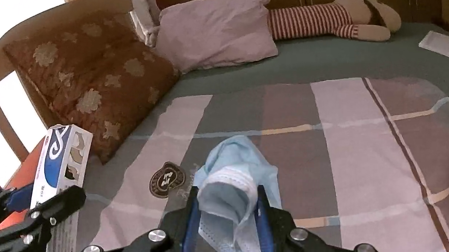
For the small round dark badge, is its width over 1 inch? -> yep
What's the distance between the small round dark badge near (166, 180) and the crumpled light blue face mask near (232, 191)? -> approx. 12.3 inches
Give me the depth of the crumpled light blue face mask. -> approx. 4.7 inches
